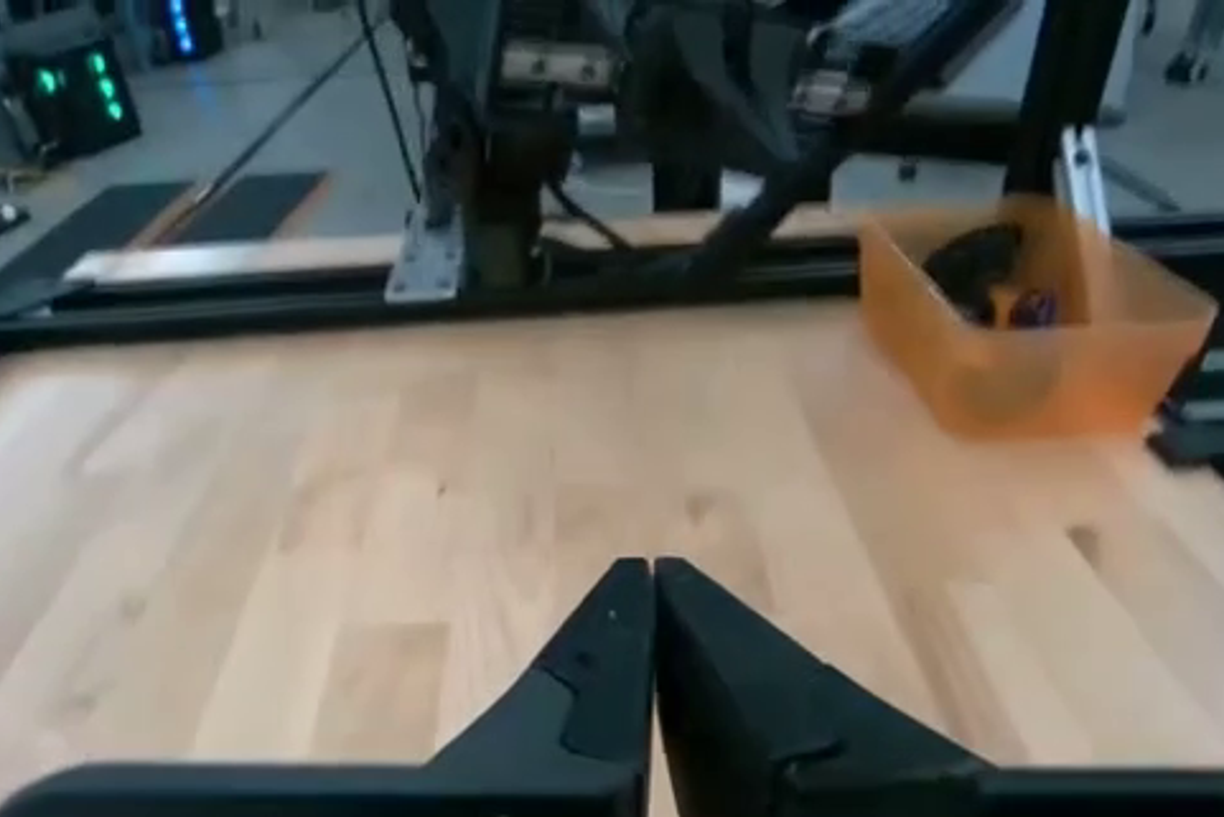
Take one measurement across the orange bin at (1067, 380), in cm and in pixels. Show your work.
Actual size: about 18.2 cm
Opposite edges: (863, 318), (1212, 318)
Size in the image = 1212 - 863 = 349 px
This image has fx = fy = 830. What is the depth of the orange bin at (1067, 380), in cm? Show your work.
Depth = focal length * actual size / size in the image = 830 * 18.2 / 349 = 43.3 cm
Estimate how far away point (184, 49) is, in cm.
513.0
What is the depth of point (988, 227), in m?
0.51
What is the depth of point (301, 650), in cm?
34.3
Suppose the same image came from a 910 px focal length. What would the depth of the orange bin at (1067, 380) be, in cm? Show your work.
Depth = focal length * actual size / size in the image = 910 * 18.2 / 349 = 47.5 cm
